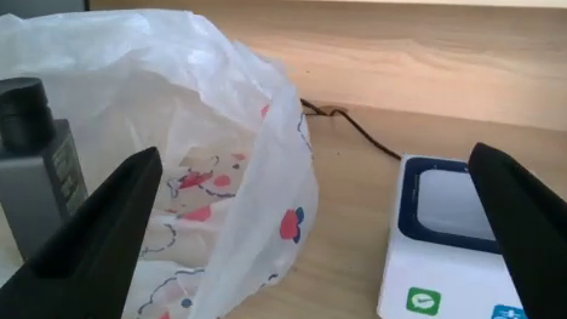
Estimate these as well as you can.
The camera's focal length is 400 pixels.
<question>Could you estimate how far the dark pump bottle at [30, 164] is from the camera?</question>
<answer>around 24.6 centimetres</answer>
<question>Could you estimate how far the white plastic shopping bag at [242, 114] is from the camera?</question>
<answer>around 38.0 centimetres</answer>
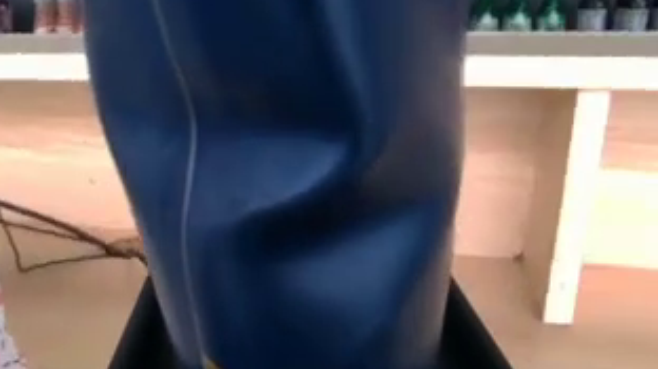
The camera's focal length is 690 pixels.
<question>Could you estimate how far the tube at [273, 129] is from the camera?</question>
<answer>around 5.5 centimetres</answer>
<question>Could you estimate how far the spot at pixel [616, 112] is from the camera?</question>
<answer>around 50.9 centimetres</answer>
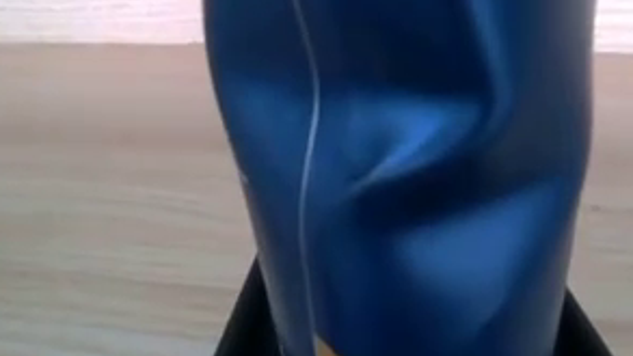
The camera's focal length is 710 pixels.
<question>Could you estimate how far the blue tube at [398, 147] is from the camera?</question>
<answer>around 5.3 centimetres</answer>
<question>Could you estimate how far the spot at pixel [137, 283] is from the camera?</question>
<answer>around 26.1 centimetres</answer>
